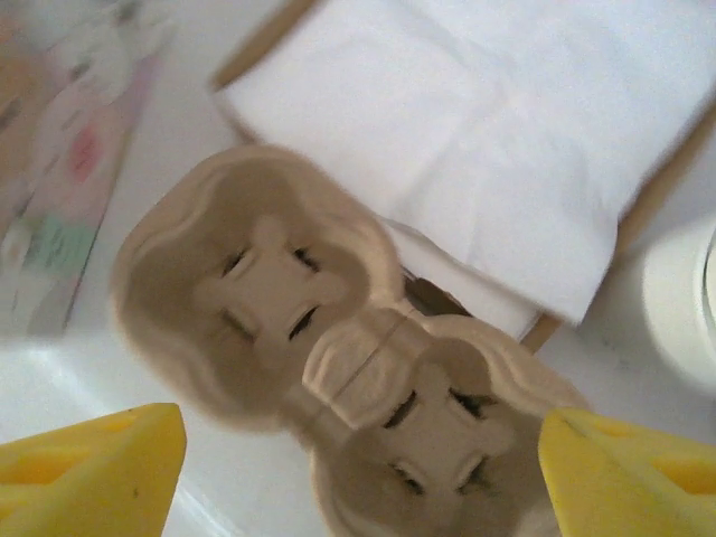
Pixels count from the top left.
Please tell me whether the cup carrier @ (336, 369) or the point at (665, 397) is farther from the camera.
the point at (665, 397)
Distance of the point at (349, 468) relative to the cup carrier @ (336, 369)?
Roughly 4.4 centimeters in a straight line.
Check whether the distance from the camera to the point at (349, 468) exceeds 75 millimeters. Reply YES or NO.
YES.
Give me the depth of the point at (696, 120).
That's 23.7 centimeters.
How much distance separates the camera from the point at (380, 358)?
17.6 centimeters, roughly.
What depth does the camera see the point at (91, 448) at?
Close to 7.1 centimeters.
